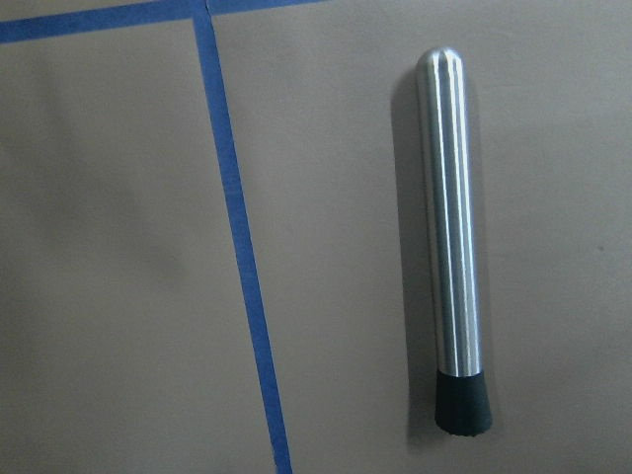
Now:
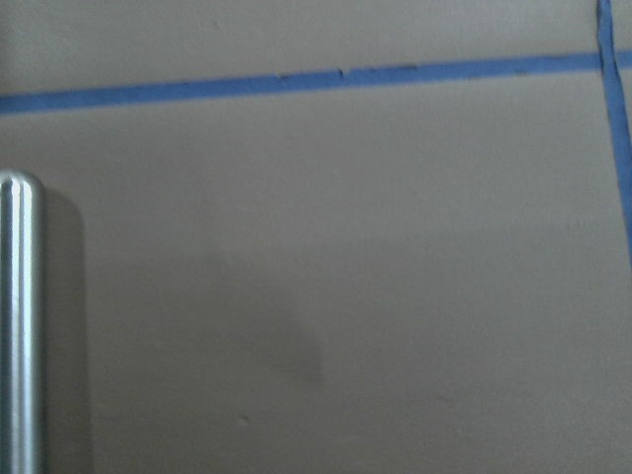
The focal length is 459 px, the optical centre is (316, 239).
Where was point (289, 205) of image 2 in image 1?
out of view
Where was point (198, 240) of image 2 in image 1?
[571, 106]
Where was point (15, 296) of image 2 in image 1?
[457, 161]
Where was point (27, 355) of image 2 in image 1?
[467, 209]
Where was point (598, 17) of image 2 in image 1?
out of view
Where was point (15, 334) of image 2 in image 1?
[459, 192]
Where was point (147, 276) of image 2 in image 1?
[530, 140]
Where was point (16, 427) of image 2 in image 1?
[464, 263]
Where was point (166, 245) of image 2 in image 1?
[545, 111]
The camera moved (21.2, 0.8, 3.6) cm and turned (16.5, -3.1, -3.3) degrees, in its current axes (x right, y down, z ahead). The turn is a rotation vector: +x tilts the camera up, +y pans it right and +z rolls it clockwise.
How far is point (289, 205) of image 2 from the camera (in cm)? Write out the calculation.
In image 1: out of view, so can't triangulate
Depth by eye ≈ 22.0 cm
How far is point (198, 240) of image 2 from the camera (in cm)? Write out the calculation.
In image 1: (571, 106)
Lens distortion: small
With the camera's turn undone = (571, 106) rotated by (-16.5, 3.1, 3.3) degrees = (598, 255)
Parallax in x = 598 - 198 = 400 px
Pixels from centre = 598 - 316 = 282 px
Depth = (focal length × move right - pixels from centre × move ahead) / parallax = (459 × 21.2 - 282 × 3.6) / 400 = (9730.8 - 1015.2) / 400 = 8715.6 / 400 = 21.8 cm
